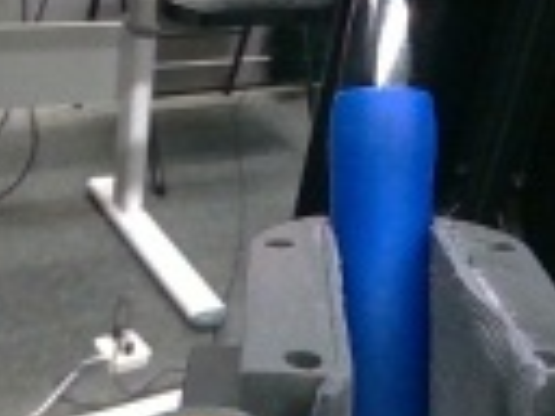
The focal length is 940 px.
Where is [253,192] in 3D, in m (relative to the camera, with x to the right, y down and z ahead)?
(-0.050, -0.030, 2.102)

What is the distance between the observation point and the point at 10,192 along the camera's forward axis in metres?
1.951

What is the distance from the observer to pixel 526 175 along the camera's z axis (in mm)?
1386

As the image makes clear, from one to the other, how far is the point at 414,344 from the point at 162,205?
1.895 m

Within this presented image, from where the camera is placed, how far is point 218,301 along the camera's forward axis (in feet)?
5.575

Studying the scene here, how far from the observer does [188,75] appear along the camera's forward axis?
2479 millimetres

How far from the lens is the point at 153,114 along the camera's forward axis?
2.388 metres

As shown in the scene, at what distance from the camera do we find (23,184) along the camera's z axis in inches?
78.07

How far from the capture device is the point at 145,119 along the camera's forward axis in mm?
1761

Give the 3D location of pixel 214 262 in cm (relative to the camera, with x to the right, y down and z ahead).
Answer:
(-11.9, 10.7, 181.8)

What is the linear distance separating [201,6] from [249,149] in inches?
20.10

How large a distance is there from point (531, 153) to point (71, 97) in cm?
81.4

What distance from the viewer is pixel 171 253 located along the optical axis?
1763mm

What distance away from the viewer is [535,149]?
136.0 centimetres

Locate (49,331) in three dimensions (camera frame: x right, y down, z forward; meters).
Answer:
(-0.375, 0.206, 1.562)
